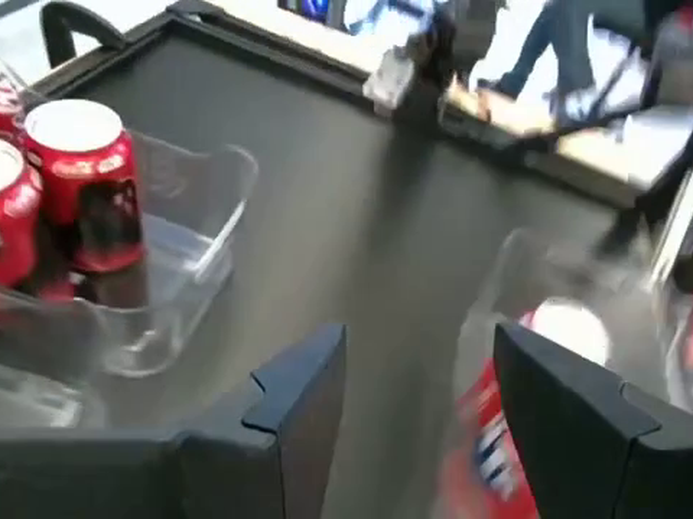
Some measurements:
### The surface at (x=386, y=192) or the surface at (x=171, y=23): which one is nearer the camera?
surface at (x=386, y=192)

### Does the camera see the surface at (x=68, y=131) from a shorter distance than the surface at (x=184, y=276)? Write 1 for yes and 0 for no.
1

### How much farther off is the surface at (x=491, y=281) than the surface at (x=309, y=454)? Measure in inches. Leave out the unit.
16.9

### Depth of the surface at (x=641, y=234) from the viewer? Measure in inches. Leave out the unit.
24.8

